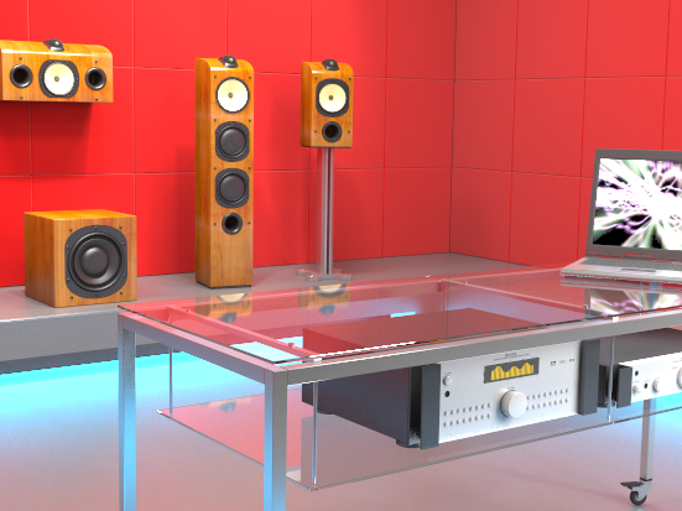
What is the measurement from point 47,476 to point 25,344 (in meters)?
1.14

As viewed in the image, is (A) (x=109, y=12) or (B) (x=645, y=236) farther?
(A) (x=109, y=12)

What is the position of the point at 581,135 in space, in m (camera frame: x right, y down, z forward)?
(1.22, -0.61, 5.57)

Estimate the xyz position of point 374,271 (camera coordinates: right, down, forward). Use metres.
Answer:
(0.17, 0.08, 5.62)

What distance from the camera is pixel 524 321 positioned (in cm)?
195

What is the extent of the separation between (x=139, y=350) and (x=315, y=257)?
4.75 ft

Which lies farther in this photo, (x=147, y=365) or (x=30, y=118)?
(x=30, y=118)

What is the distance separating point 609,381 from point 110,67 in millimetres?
3350

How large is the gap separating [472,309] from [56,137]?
3383mm

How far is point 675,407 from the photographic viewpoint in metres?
2.19

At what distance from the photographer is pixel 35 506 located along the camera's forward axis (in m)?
2.93

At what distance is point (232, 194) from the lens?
4952 mm

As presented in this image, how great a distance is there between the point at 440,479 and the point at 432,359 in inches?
58.9

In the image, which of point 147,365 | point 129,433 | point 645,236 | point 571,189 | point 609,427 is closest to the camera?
point 129,433

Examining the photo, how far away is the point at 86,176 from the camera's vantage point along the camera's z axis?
5.11m

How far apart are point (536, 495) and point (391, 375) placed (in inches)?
53.2

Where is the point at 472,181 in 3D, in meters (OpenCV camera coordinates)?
(0.75, -0.42, 6.26)

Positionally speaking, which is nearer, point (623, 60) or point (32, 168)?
point (32, 168)

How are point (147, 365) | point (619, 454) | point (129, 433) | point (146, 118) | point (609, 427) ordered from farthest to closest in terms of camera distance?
point (146, 118), point (147, 365), point (609, 427), point (619, 454), point (129, 433)

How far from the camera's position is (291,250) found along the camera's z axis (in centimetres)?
581

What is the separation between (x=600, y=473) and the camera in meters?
3.27

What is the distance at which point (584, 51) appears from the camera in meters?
5.51

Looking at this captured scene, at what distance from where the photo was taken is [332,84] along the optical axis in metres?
5.18
